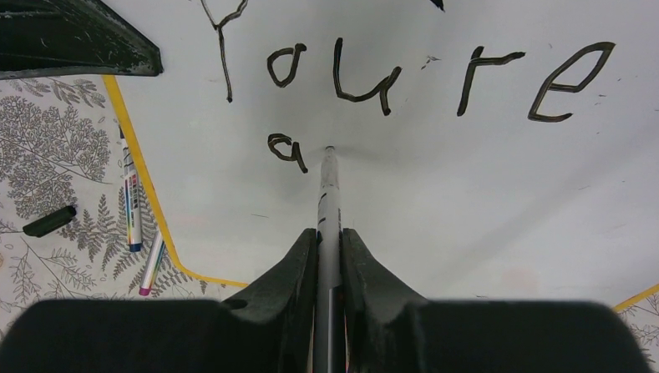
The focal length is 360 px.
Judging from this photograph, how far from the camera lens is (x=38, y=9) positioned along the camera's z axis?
0.132m

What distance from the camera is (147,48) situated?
14.7 centimetres

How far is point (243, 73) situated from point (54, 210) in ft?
0.913

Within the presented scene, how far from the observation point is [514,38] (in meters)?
0.134

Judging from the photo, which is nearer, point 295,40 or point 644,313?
point 295,40

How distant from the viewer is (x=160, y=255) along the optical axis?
32.2 cm

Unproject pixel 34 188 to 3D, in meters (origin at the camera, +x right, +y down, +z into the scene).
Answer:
(-0.264, 0.002, 0.322)

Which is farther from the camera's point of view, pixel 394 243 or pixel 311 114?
pixel 394 243

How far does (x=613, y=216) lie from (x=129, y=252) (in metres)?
0.367

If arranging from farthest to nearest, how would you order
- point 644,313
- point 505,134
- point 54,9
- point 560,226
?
point 644,313 > point 560,226 > point 505,134 > point 54,9

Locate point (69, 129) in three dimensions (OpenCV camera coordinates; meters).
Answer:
(-0.232, -0.051, 0.322)

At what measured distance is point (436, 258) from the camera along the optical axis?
25.0 centimetres

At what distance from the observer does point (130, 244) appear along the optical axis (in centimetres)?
31.6

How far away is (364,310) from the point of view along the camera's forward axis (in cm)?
6.7

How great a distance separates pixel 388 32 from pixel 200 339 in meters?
0.131

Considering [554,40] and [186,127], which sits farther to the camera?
[186,127]

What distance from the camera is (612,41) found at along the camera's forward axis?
5.14 inches

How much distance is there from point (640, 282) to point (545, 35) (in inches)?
8.66

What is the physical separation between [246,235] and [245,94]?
0.385ft

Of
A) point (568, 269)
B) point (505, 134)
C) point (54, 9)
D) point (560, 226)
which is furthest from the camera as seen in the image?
point (568, 269)

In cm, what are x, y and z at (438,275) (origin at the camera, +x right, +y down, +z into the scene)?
(8.2, 6.7, 26.8)

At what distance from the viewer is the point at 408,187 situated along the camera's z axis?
0.653 feet

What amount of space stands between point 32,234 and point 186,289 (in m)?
0.140
